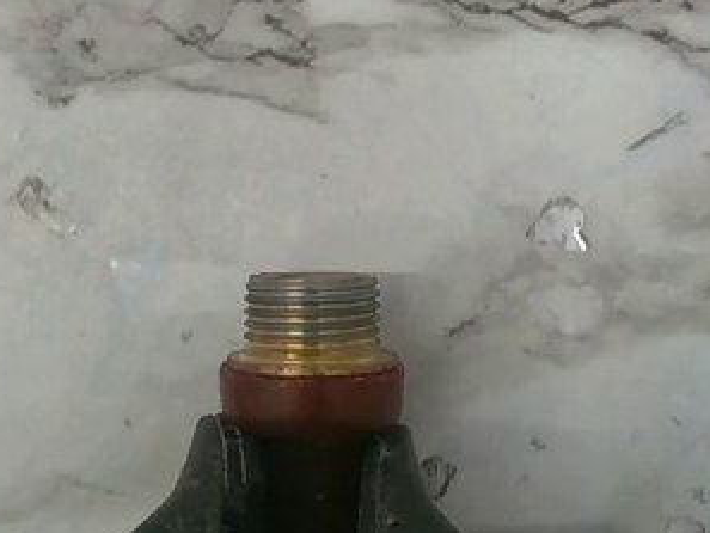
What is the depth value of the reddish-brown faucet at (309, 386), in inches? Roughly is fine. Close to 5 inches.
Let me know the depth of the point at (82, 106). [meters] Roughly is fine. Somewhere near 0.16 meters.
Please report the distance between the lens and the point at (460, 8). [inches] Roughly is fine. I'd estimate 6 inches.
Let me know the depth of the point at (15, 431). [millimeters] Its depth is about 160 millimeters.
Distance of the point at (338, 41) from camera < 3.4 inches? No
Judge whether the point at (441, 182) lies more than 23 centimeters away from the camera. No
